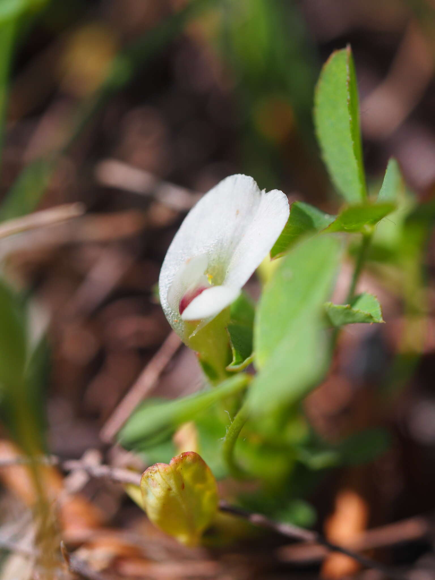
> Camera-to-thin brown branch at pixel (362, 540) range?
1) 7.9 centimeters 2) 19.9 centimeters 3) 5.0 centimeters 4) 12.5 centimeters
1)
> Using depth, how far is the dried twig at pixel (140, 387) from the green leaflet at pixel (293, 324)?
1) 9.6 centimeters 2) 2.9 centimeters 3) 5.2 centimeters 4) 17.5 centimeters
2)
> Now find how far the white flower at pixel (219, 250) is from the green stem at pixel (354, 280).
1.3 centimeters.
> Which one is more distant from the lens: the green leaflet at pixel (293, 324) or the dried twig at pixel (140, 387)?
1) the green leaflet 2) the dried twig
2)
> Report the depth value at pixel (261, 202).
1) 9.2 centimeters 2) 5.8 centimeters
2)
